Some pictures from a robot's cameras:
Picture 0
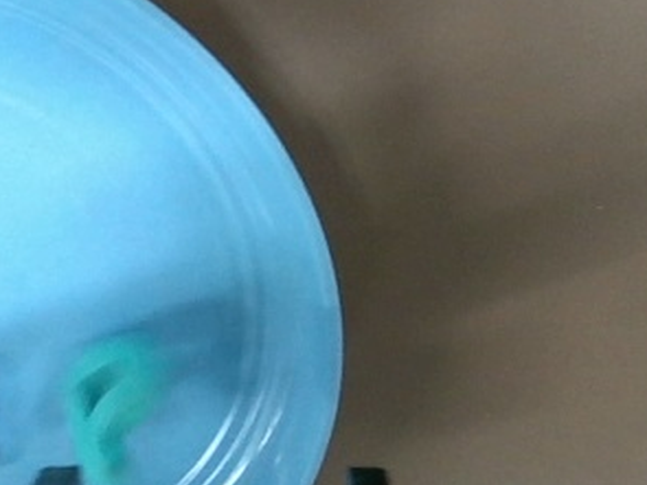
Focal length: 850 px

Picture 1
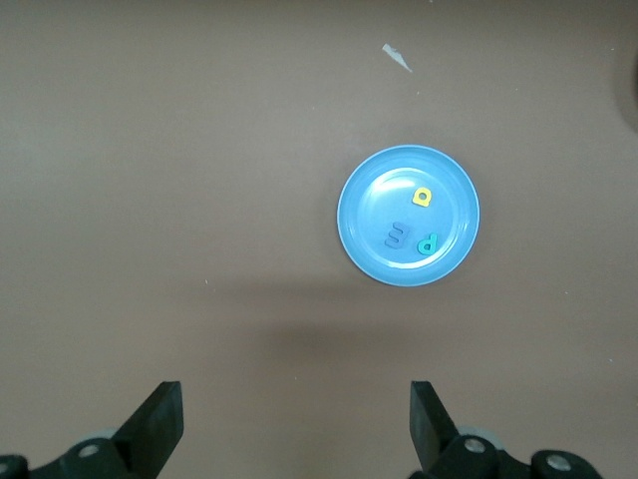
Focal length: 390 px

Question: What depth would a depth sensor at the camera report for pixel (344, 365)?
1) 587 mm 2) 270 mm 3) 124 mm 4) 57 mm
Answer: 1)

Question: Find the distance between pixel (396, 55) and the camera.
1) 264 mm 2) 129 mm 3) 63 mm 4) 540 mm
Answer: 4)

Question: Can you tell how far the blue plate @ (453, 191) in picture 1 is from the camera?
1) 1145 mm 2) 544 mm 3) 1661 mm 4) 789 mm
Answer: 2)

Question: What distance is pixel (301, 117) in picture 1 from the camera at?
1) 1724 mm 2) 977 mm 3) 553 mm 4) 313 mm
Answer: 3)

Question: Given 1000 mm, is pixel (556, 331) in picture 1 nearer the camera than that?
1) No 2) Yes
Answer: 2)

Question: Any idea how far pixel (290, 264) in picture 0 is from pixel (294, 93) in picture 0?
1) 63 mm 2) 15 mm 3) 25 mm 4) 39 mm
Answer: 4)

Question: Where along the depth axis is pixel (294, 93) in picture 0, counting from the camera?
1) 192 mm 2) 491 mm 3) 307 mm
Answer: 1)

